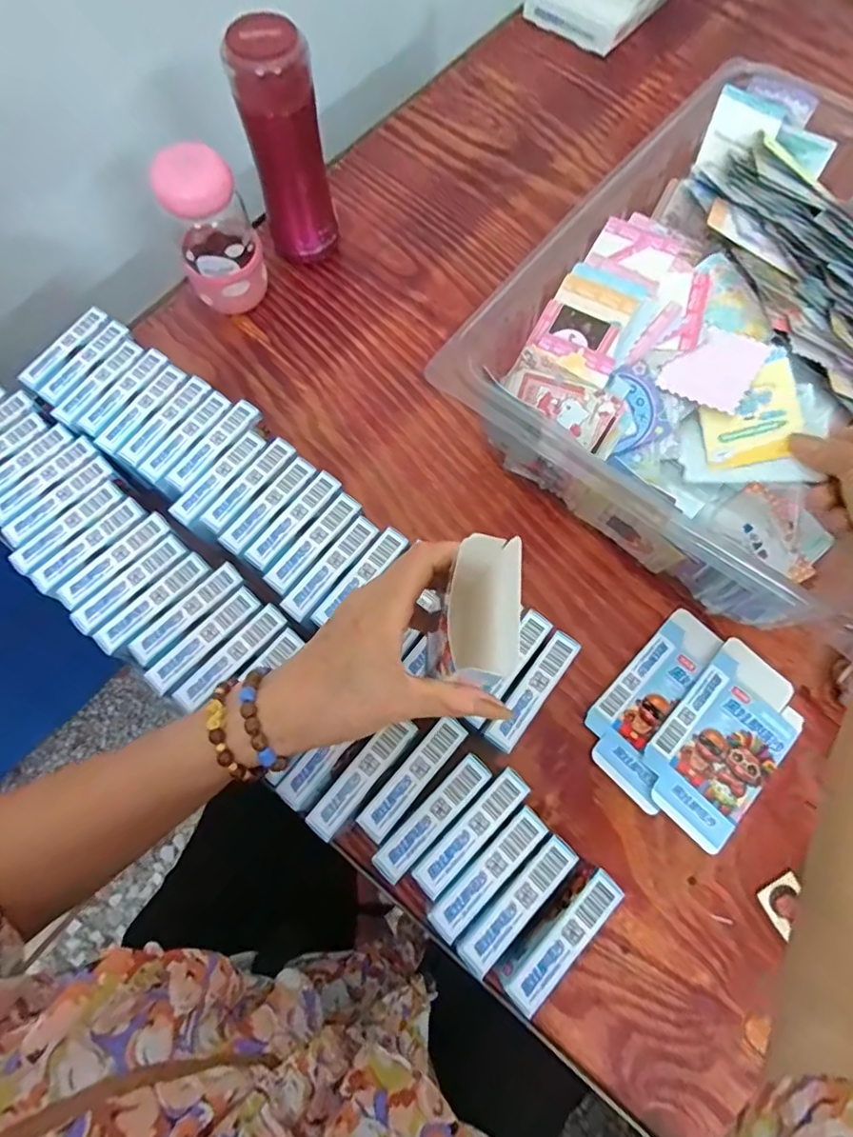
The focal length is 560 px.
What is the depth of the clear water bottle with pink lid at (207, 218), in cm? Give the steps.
Endpoints: (178, 143), (244, 313)
Actual span: about 16.9 cm
Span in the image = sqrt((244 - 178)^2 + (313 - 143)^2) = 182 px
Depth = focal length * actual span / span in the image = 560 * 16.9 / 182 = 52.0 cm
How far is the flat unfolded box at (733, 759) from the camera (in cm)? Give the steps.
Endpoints: (778, 673), (670, 819)
Actual span: about 14.1 cm
Span in the image = sqrt((778 - 670)^2 + (819 - 673)^2) = 182 px
Depth = focal length * actual span / span in the image = 560 * 14.1 / 182 = 43.4 cm
